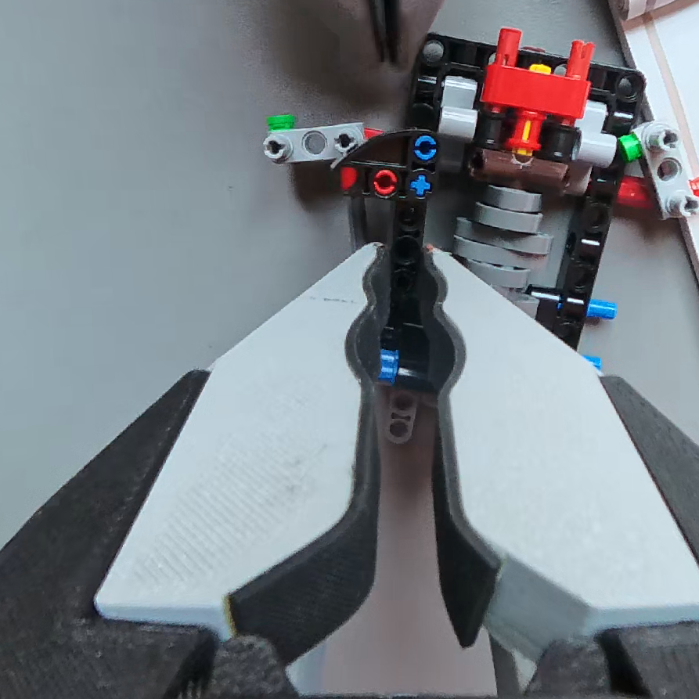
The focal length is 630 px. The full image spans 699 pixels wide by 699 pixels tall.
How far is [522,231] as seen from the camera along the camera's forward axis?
0.14 m

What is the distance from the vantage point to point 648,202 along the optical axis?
0.15 meters

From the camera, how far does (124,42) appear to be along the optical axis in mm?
164

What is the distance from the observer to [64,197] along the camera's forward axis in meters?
0.18

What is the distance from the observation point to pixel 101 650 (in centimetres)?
6.4

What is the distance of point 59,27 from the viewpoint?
165 mm

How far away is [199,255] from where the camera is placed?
17.8 cm

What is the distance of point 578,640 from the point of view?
0.06m

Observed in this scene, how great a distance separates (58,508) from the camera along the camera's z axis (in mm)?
78
